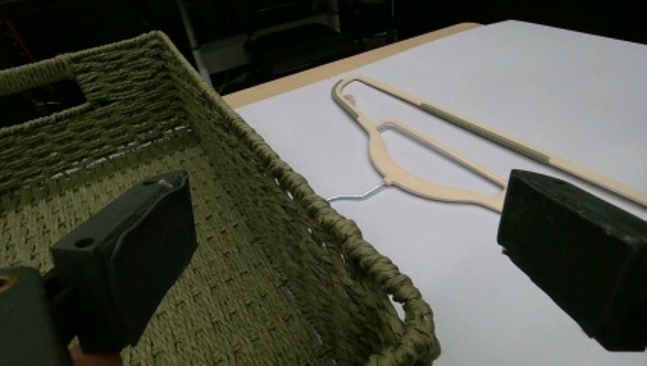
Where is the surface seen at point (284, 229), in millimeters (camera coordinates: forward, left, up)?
(165, 19, -23)

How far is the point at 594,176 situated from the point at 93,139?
1.604ft

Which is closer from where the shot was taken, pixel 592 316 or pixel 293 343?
pixel 592 316

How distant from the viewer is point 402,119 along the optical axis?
38.3 cm

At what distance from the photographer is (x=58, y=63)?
30.7 centimetres

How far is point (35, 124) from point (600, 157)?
0.538m

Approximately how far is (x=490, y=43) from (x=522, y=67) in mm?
102

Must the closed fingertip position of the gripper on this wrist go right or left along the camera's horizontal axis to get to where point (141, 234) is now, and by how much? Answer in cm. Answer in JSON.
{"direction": "left", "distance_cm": 4.7}

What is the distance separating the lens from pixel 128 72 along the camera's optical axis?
339 millimetres

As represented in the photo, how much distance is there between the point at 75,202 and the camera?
12.67 inches

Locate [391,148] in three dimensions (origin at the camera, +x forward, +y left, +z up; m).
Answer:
(0.341, -0.070, 0.036)

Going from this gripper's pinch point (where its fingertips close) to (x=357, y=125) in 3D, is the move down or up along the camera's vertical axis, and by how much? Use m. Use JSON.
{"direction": "up", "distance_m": 0.068}

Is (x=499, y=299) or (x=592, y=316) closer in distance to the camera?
(x=592, y=316)

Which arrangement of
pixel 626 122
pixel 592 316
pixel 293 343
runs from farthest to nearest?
pixel 626 122, pixel 293 343, pixel 592 316

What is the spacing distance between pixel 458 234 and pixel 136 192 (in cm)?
22.9

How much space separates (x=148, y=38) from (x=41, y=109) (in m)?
1.566

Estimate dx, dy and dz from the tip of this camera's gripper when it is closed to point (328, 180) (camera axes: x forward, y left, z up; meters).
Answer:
(0.200, 0.005, 0.004)

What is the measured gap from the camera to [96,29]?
1.457 meters

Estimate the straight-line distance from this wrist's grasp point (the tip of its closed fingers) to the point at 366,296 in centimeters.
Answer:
3.5

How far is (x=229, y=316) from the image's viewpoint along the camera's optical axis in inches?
8.41

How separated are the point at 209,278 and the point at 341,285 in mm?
147

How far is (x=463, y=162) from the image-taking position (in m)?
0.313

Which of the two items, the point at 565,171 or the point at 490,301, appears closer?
the point at 490,301

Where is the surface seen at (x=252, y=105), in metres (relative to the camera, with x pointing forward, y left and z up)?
(0.446, 0.096, 0.104)

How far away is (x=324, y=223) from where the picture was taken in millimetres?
114

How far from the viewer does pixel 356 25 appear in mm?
1606

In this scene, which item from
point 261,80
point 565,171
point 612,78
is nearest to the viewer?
point 565,171
